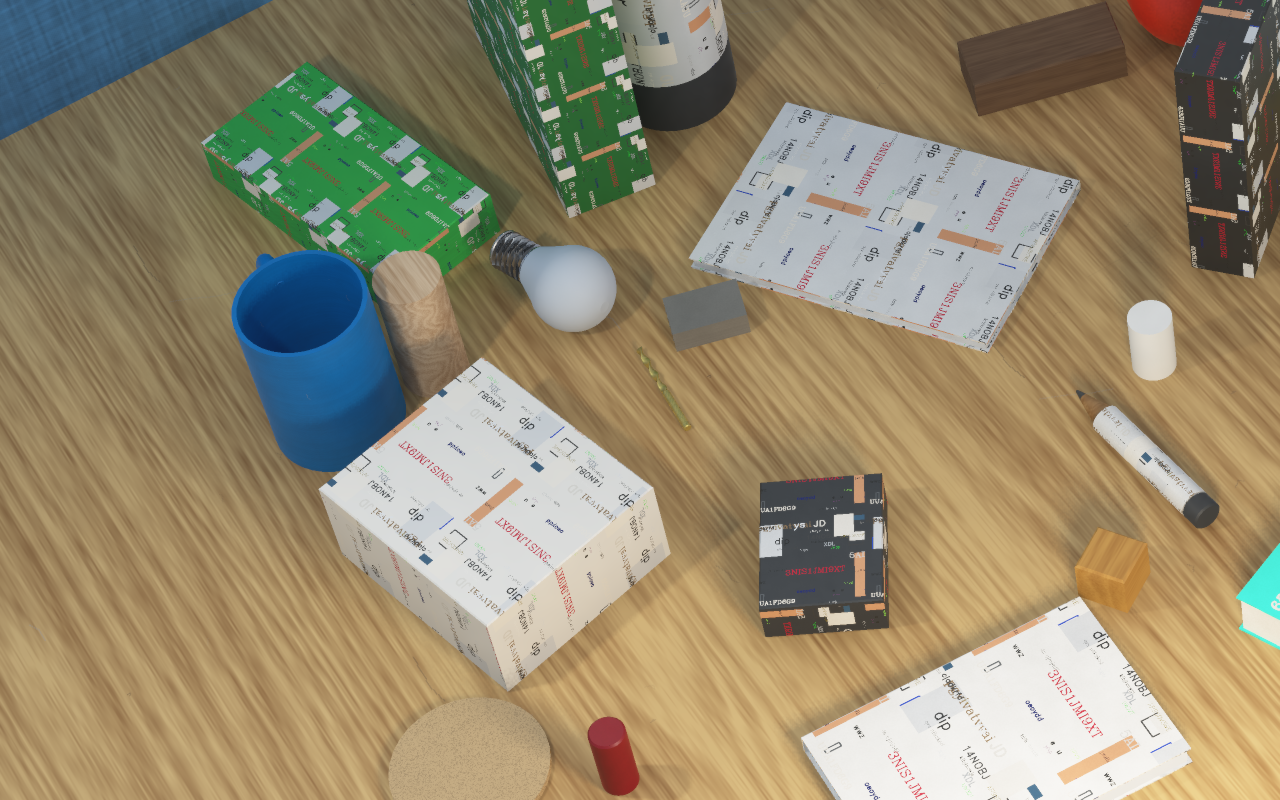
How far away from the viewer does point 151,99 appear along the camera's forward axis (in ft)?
8.64

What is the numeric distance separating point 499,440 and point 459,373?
0.387ft

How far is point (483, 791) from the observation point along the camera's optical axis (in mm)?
2248

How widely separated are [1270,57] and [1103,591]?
0.32 meters

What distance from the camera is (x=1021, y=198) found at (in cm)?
244.8

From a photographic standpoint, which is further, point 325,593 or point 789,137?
point 789,137

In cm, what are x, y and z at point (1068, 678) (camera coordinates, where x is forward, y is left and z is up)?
(222.1, -23.2, -15.1)

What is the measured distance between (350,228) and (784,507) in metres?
0.35

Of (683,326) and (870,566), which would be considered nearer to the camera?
(870,566)

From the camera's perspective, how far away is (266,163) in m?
2.53

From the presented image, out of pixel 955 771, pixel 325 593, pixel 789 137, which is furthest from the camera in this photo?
pixel 789 137

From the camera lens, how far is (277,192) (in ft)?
8.25

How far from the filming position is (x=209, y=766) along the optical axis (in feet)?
7.53

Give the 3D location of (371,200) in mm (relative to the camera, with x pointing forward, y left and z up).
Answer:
(2497, 163, 121)

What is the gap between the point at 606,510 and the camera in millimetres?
2281

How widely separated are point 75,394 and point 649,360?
0.35 m

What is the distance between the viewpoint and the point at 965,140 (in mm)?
2496
